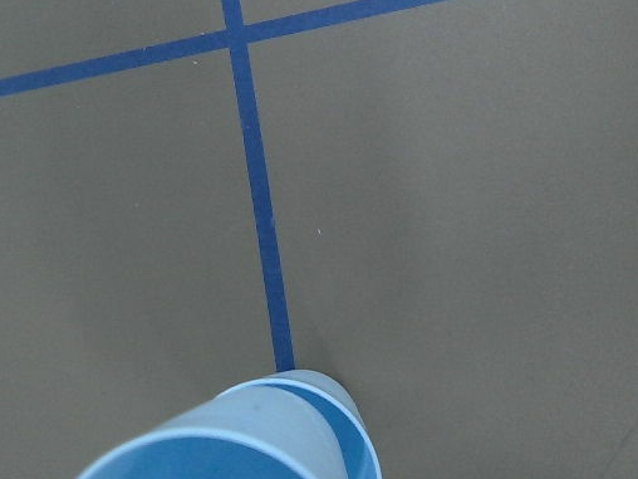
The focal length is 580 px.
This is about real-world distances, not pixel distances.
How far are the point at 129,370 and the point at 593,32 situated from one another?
29.4 cm

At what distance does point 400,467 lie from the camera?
0.29 m

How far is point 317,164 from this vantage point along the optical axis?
0.30 meters

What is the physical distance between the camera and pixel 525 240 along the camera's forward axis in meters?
0.29

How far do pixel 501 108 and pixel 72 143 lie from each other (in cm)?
23.0

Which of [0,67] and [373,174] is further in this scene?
[0,67]

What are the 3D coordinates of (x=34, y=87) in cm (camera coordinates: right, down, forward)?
(-15.9, -8.5, 31.8)

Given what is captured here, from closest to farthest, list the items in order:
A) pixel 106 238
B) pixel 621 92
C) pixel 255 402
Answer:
pixel 255 402 < pixel 621 92 < pixel 106 238

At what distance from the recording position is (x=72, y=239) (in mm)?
313

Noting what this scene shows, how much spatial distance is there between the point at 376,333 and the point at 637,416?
0.13 m

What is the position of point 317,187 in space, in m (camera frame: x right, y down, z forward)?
(-0.001, -0.027, 0.301)

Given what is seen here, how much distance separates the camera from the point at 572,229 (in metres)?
0.29

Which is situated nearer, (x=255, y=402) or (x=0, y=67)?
(x=255, y=402)

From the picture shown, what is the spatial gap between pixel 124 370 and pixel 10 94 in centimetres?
16.7

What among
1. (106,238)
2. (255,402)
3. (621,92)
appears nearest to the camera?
(255,402)

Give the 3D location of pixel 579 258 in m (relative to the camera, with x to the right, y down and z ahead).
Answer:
(0.127, 0.009, 0.287)

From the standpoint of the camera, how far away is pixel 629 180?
11.25 inches

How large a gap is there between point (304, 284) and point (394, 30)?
0.14 meters

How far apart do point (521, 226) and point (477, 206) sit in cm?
2.3

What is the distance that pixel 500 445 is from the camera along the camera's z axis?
0.29 metres

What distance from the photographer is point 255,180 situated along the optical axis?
304mm

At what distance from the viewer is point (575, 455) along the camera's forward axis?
283 millimetres

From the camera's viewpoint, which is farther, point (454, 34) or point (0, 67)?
point (0, 67)
